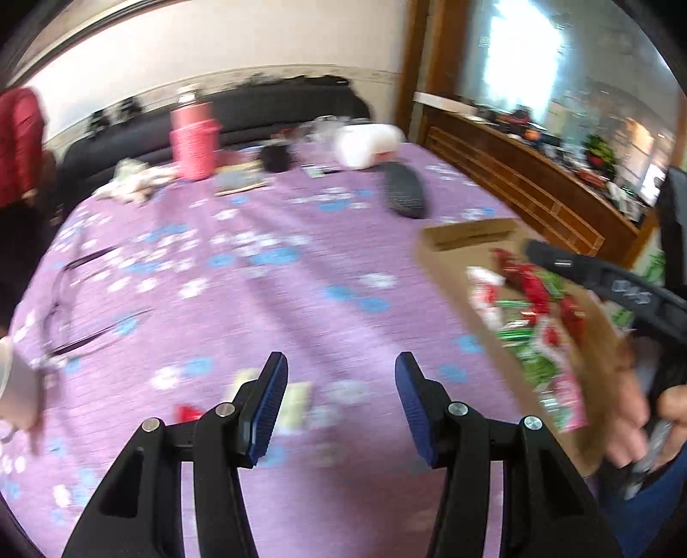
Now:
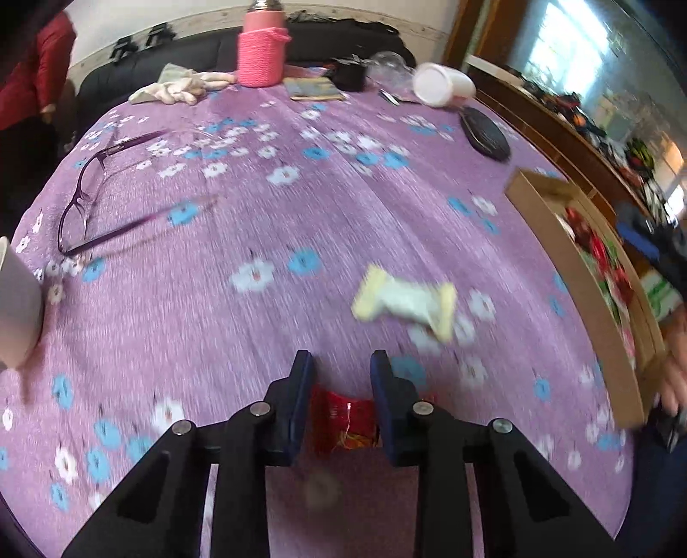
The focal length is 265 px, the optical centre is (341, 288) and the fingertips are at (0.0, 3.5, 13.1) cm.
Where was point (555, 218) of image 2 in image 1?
[458, 273]
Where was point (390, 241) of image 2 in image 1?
[261, 343]
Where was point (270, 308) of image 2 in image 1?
[175, 401]
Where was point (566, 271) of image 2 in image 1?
[475, 330]
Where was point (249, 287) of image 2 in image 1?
[163, 386]
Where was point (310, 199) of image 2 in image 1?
[208, 309]
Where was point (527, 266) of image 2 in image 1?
[416, 337]
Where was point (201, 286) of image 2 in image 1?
[137, 383]
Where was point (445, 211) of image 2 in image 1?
[322, 302]
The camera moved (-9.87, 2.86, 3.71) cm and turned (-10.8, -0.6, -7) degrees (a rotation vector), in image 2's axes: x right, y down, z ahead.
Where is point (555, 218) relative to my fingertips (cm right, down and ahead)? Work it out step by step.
Match in image 1: (458, 273)
Lens distortion: too large to triangulate
Depth ≈ 18.7 cm
Right of the camera ≈ 20.7 cm
Down from the camera ≈ -6.9 cm
Offset = (right, down, depth) − fingertips = (20.7, -6.9, 18.7) − (0.0, 3.5, 13.1) = (20.7, -10.4, 5.6) cm
If I closed now, would that point be between the fingertips? no
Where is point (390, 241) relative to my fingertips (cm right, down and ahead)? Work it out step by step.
Match in image 1: (261, 343)
Lens distortion: small
Without the rotation = (261, 343) rotated by (10.8, 0.6, 7) degrees = (262, 283)
Disparity in x = 262 − 390 = -128 px
Pixels from centre = 262 − 341 = -79 px
Depth = (focal length × move right − pixels from centre × move ahead) ÷ disparity = (265 × (-9.87) − (-79) × 3.71) ÷ (-128) = (-2615.55 − (-293.09)) ÷ (-128) = -2322.46 ÷ (-128) = 18.1 cm
Right of the camera = (x − centre x) × depth ÷ focal length = (390 − 341) × 18.1 ÷ 265 = 3.3 cm
Down from the camera = (y − centre y) × depth ÷ focal length = (241 − 288) × 18.1 ÷ 265 = -3.2 cm
Offset = (right, down, depth) − fingertips = (3.3, -3.2, 18.1) − (0.0, 3.5, 13.1) = (3.3, -6.7, 5.0) cm
If I closed now, would that point be between the fingertips? no
